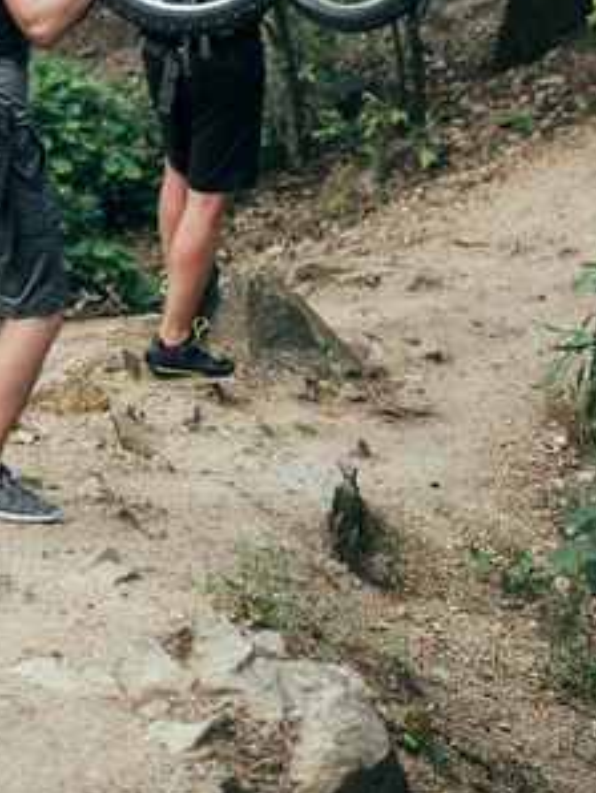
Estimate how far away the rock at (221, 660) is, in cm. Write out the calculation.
Edges: (221, 623), (221, 689)
Actual span: about 15.4 cm
Apparent span = 689 - 623 = 66 px
Focal length: about 1980 px
Distance = focal length * actual span / apparent span = 1980 * 15.4 / 66 = 462.0 cm
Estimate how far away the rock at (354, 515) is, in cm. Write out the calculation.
Edges: (353, 468), (353, 573)
Actual span: about 33.9 cm
Apparent span = 573 - 468 = 105 px
Distance = focal length * actual span / apparent span = 1980 * 33.9 / 105 = 639.3 cm
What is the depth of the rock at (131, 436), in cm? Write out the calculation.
Edges: (127, 412), (145, 460)
Actual span: about 17.3 cm
Apparent span = sqrt((145 - 127)^2 + (460 - 412)^2) = 51 px
Distance = focal length * actual span / apparent span = 1980 * 17.3 / 51 = 671.6 cm
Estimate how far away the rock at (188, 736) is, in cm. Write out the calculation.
Edges: (147, 736), (229, 727)
Actual span: about 17.9 cm
Apparent span = sqrt((229 - 147)^2 + (736 - 727)^2) = 82 px
Distance = focal length * actual span / apparent span = 1980 * 17.9 / 82 = 432.2 cm
